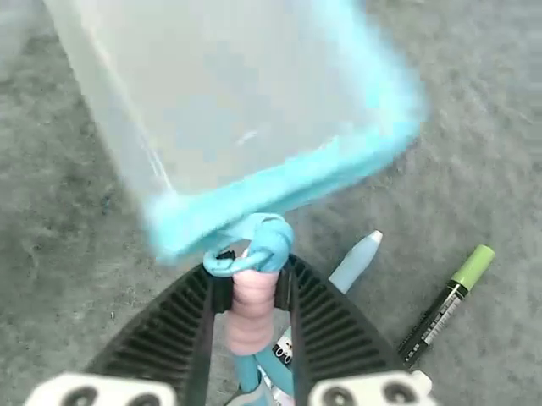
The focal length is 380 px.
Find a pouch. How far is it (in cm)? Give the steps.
Pixel: (229, 102)
Edge pixels: (100, 135), (367, 18)
Size in the image = √((367 − 100)² + (135 − 18)²) = 292 px
Actual size ≈ 15.3 cm
Distance from the camera = focal length × actual size / size in the image = 380 × 15.3 / 292 = 19.9 cm
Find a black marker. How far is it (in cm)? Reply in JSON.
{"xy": [448, 299], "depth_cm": 19.4}
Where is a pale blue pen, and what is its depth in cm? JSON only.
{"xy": [356, 260], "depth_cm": 18.9}
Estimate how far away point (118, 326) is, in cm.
17.9
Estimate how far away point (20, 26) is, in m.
0.183
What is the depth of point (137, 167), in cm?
18.6
